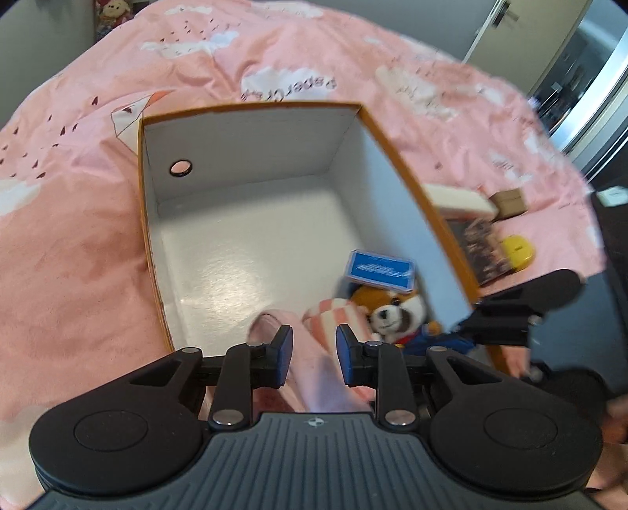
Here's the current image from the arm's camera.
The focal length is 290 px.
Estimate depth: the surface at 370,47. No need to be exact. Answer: 54 centimetres
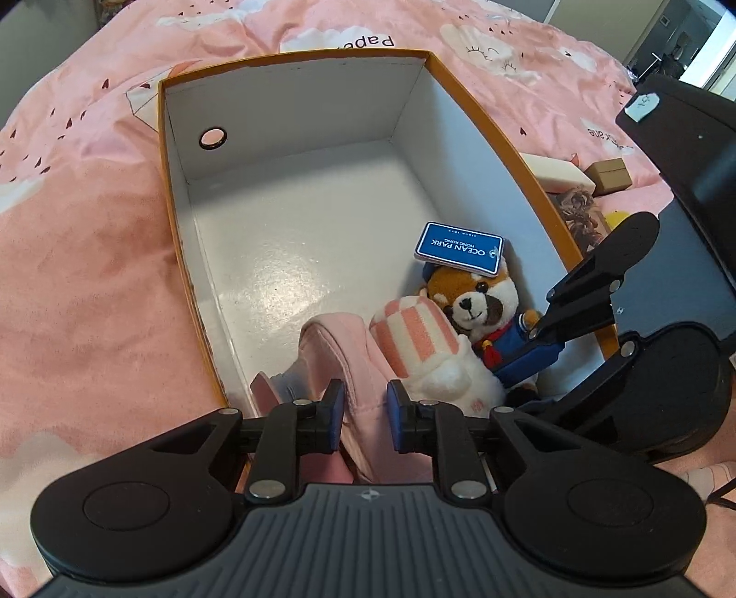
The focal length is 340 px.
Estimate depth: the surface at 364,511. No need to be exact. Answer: 6 centimetres
